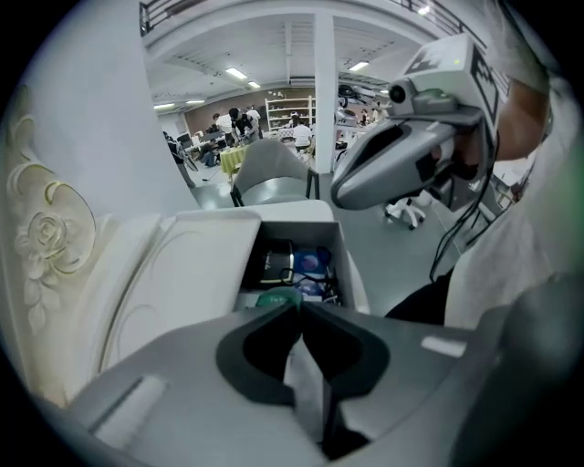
pixel (x=274, y=254) observed depth: 18.0 cm
pixel (x=410, y=245) observed depth: 114.6 cm
pixel (x=214, y=165) observed depth: 330.9 cm
pixel (x=230, y=251) observed depth: 13.2 cm
pixel (x=192, y=245) observed depth: 13.9 cm
